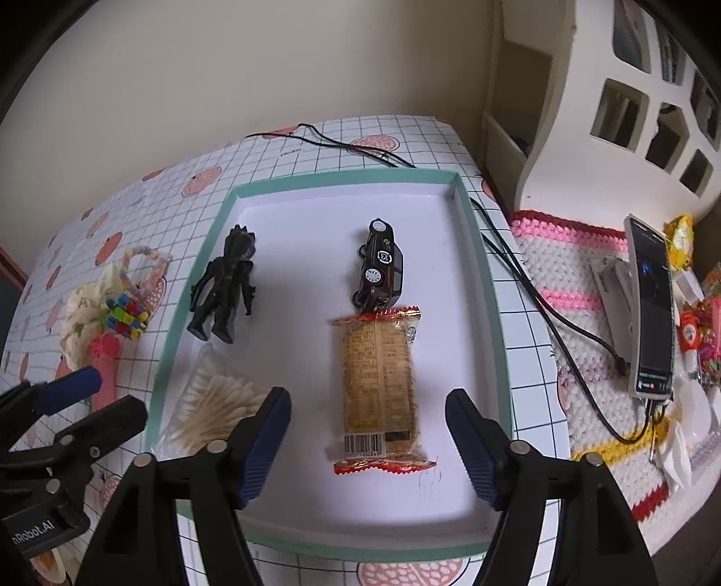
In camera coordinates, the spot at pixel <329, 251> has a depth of 222 mm.
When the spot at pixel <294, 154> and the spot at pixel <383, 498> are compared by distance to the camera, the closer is the spot at pixel <383, 498>.
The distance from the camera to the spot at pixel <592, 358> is 171 mm.
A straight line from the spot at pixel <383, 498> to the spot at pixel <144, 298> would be 290 mm long.
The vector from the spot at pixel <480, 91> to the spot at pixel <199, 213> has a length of 484 mm.
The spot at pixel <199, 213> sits 282 mm from the camera.
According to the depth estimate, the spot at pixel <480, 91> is 329 mm from the camera.
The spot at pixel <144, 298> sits 226 mm from the camera.
